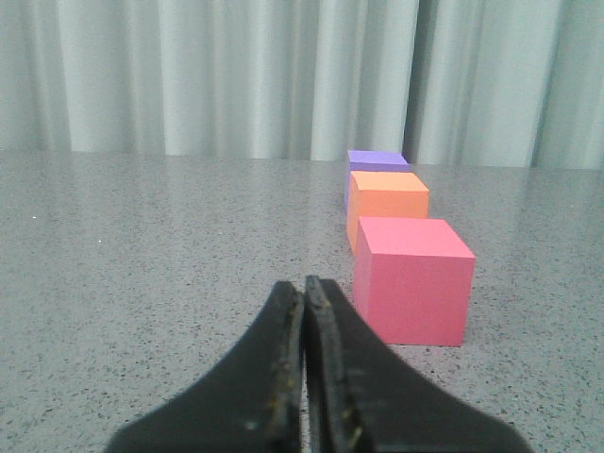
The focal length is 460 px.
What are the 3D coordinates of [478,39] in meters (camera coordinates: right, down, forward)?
(0.271, -0.257, 0.721)

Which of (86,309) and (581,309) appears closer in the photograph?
(86,309)

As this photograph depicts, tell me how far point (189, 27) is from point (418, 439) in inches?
28.02

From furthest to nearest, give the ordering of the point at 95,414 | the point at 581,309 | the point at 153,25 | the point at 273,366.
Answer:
the point at 153,25 → the point at 581,309 → the point at 95,414 → the point at 273,366

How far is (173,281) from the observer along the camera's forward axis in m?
0.35

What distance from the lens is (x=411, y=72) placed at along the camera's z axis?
713 millimetres

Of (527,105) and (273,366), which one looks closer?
(273,366)

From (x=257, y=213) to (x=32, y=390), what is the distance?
29.0 centimetres

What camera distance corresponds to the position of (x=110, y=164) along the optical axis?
0.66 metres

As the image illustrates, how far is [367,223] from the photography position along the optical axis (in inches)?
12.28

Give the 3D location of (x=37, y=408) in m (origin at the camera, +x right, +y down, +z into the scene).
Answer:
(-0.129, 0.098, 0.226)

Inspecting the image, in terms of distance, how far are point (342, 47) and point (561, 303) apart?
19.11 inches

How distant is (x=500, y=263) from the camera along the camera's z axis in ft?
1.32

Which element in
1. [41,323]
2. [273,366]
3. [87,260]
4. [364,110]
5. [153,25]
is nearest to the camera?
[273,366]

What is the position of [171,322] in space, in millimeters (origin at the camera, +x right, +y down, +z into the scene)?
(-85, 75, 299)

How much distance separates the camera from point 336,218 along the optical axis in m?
0.49

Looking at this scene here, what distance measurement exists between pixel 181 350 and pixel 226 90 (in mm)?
527

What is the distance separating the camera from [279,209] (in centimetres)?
51.2

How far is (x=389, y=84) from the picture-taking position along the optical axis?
2.353 ft

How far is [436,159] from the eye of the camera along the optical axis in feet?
2.48

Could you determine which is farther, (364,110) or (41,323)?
(364,110)

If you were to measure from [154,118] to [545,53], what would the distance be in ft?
1.98

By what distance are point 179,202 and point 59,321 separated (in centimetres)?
24.0
